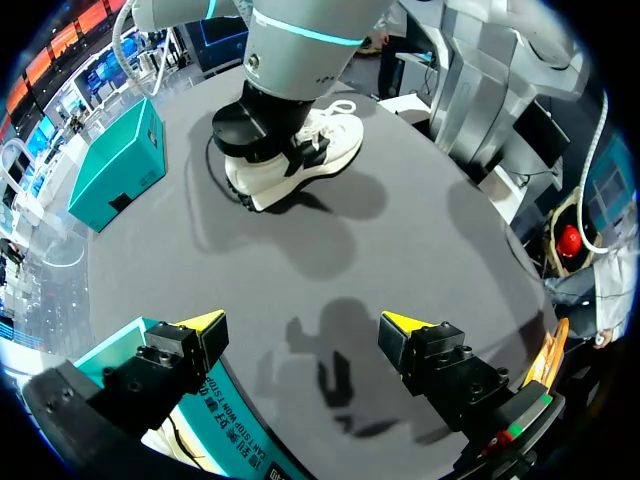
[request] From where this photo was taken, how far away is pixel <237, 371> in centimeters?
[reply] Around 25.6 centimeters.
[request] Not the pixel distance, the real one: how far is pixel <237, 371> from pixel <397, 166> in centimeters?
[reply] Around 47.0 centimeters.
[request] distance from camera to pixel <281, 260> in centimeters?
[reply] Around 32.7 centimeters.
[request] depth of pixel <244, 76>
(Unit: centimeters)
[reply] Around 65.9 centimeters.
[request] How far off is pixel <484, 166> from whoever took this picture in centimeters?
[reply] Around 63.0 centimeters.
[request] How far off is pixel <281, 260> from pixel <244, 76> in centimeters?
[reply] Around 81.6 centimeters.
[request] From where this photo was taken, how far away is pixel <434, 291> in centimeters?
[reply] Around 28.8 centimeters.
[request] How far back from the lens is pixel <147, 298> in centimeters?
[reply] Around 30.6 centimeters.
